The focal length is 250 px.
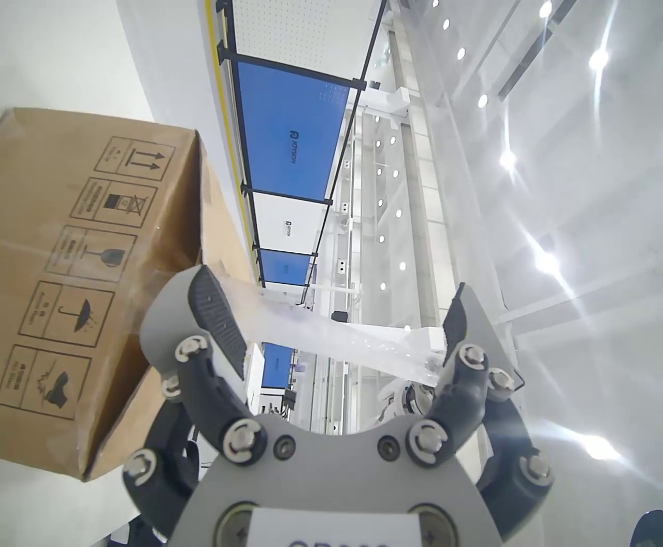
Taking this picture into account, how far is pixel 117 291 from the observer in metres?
0.131

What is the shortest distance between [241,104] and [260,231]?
193.0 centimetres

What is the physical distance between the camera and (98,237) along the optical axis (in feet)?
0.445

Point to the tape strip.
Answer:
(342,339)

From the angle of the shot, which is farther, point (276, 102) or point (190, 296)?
point (276, 102)

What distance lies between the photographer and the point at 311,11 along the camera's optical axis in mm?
1612

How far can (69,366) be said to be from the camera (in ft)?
0.397

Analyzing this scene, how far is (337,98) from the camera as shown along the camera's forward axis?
2.161 m

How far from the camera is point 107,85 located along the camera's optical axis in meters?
0.270

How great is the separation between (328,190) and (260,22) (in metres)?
1.721

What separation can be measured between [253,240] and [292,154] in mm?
1872

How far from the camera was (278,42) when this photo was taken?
1.791m

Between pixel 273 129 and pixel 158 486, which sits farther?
pixel 273 129

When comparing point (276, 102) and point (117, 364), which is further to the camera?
point (276, 102)

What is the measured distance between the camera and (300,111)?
2.274m

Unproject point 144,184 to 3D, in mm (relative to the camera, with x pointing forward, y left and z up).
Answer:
(159, 130, 59)

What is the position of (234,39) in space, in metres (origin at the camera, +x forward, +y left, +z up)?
(1.767, 0.792, 1.777)

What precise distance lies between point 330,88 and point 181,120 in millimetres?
1262
